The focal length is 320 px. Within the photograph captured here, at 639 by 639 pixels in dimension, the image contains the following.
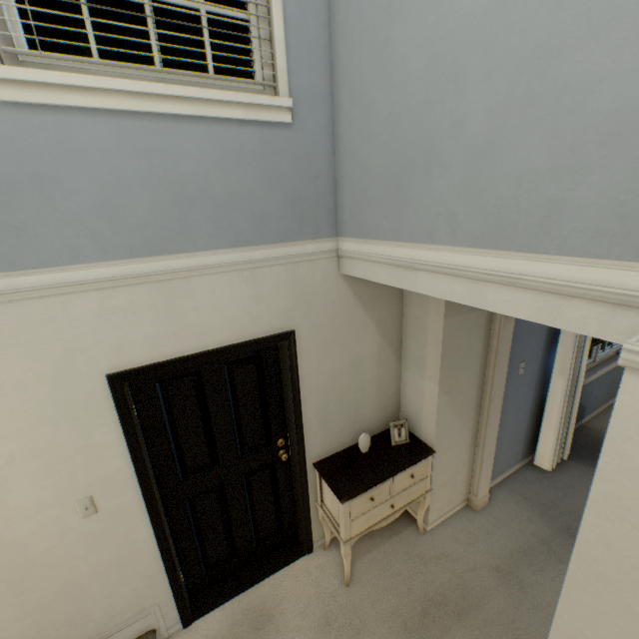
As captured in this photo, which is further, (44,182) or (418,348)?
(418,348)

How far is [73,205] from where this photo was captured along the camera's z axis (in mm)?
1483

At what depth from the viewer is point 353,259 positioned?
2104 mm

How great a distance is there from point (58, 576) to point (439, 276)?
275cm

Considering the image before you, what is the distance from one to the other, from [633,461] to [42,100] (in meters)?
2.26

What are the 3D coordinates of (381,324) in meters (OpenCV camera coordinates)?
(0.51, 0.05, 2.63)

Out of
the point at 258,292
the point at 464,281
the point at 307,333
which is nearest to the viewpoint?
the point at 464,281

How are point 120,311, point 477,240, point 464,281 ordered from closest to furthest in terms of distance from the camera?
point 477,240 → point 464,281 → point 120,311

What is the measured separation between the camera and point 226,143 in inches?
68.0

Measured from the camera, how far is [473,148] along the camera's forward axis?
1249 millimetres

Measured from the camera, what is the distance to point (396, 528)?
3.07 meters

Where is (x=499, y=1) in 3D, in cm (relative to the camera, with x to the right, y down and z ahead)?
(60, -106, 107)

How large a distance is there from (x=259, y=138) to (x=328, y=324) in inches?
50.1

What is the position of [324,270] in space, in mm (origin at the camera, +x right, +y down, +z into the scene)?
(38, -345, 2229)

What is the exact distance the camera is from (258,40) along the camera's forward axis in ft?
5.72

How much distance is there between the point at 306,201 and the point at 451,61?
3.35ft

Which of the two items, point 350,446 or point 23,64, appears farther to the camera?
point 350,446

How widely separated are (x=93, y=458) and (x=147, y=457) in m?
0.31

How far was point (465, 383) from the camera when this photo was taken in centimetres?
271

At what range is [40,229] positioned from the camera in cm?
145

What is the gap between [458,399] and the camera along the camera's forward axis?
2.72 m

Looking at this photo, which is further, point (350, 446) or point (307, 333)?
point (350, 446)

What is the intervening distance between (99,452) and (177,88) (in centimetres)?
197
